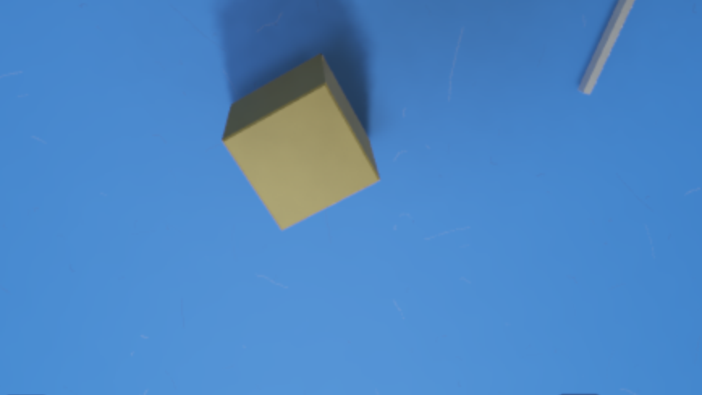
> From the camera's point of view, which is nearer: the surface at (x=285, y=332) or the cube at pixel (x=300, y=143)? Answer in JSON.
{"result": "cube at pixel (x=300, y=143)"}
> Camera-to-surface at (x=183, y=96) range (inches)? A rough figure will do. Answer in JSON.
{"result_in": 12}
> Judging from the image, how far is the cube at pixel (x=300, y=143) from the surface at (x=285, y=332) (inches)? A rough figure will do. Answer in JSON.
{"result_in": 5}
